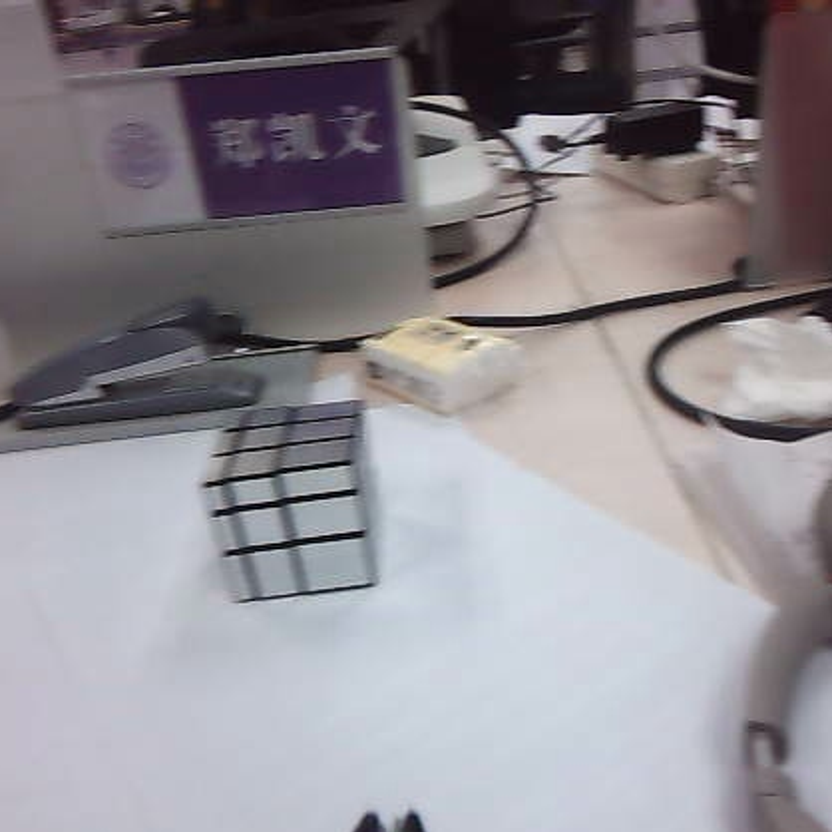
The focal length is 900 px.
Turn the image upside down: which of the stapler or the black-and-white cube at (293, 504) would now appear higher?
the black-and-white cube
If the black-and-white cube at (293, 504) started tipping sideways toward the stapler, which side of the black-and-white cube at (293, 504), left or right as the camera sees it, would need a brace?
left
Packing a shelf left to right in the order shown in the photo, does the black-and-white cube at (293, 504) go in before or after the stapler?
after
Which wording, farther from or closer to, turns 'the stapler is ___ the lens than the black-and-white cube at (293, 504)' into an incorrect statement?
closer to
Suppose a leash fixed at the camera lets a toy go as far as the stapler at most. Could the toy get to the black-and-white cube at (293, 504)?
yes
